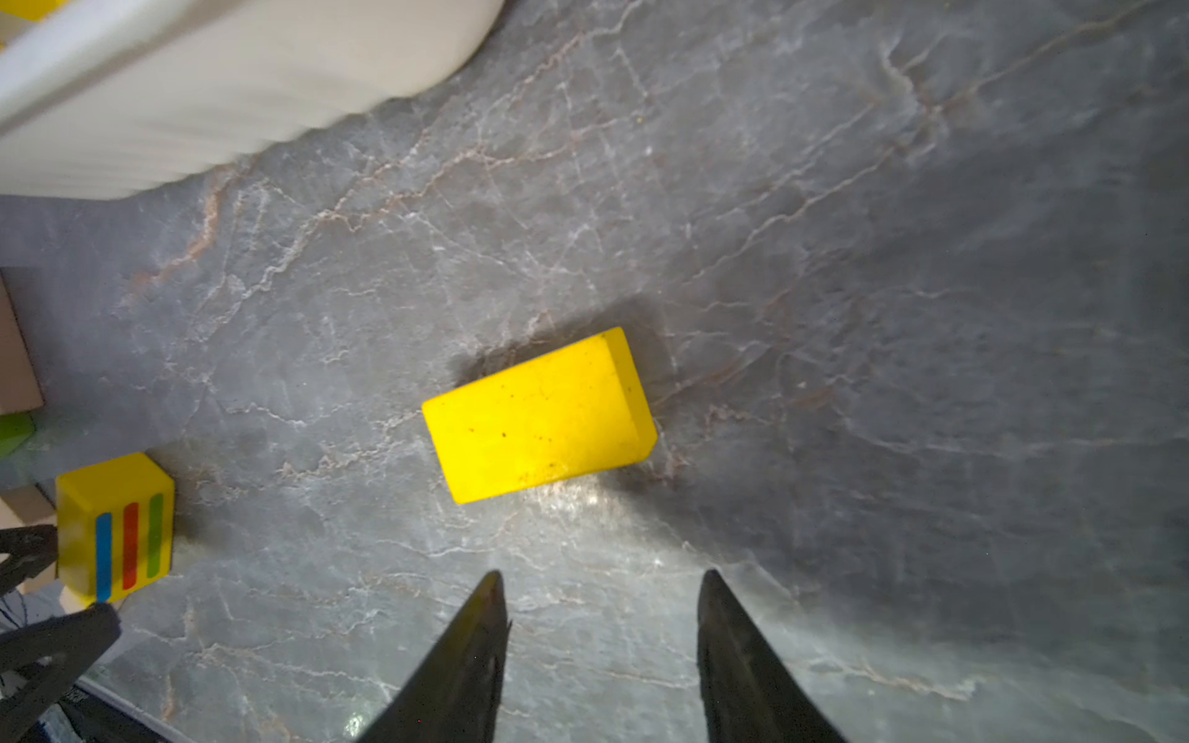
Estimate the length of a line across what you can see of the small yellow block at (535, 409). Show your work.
Real size ≈ 2.9 cm
Edge pixels: (520, 364), (560, 479)
Size in the image = √((560 − 520)² + (479 − 364)²) = 122 px
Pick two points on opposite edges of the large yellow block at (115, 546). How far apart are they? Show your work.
Real size ≈ 6.2 cm
Edge pixels: (114, 459), (117, 598)
Size in the image = √((117 − 114)² + (598 − 459)²) = 139 px
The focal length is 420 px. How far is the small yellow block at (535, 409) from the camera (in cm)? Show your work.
Distance = focal length × real size / size in the image = 420 × 2.9 / 122 = 10.0 cm
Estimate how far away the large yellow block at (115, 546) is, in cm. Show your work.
Distance = focal length × real size / size in the image = 420 × 6.2 / 139 = 18.7 cm
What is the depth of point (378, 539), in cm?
15.6
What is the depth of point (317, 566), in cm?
17.2
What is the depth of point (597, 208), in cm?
10.7
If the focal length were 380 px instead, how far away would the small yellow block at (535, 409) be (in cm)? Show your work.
Distance = focal length × real size / size in the image = 380 × 2.9 / 122 = 9.0 cm
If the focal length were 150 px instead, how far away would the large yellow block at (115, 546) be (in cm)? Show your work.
Distance = focal length × real size / size in the image = 150 × 6.2 / 139 = 6.7 cm
